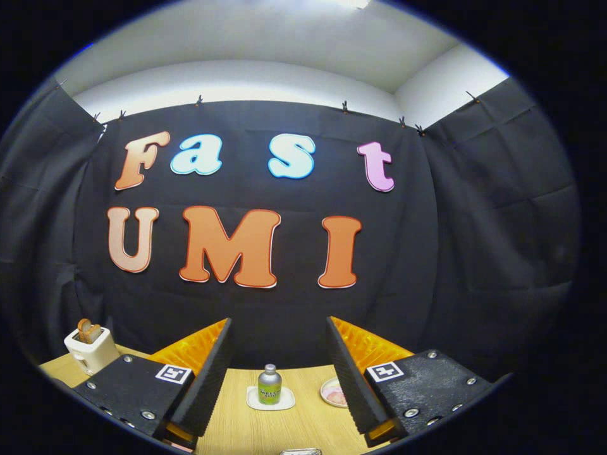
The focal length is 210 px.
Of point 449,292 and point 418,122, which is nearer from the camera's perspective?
point 449,292

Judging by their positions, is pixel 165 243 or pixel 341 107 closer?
pixel 165 243

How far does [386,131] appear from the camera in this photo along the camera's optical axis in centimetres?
89.7

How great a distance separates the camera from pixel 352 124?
863 millimetres

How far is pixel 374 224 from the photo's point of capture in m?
0.776

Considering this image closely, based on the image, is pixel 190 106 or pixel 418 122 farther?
pixel 418 122

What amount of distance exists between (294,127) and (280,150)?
0.541 ft

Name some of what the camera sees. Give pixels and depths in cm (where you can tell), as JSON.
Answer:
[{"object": "small bottle", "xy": [269, 383], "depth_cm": 33.3}, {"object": "pink dish", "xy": [334, 393]}, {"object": "worktop", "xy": [262, 426]}]

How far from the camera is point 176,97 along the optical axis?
788 millimetres

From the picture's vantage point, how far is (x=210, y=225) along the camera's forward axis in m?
0.666

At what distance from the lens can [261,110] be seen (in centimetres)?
79.2

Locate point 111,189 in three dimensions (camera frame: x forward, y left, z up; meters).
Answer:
(0.610, 0.841, 0.211)

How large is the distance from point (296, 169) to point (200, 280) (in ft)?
1.925

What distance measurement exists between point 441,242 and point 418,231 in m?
0.146

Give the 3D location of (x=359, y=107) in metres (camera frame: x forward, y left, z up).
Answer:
(0.977, -0.346, 0.797)

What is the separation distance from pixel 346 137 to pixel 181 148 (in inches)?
28.15

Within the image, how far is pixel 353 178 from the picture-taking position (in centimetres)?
79.4

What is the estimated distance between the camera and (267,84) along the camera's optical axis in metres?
0.904
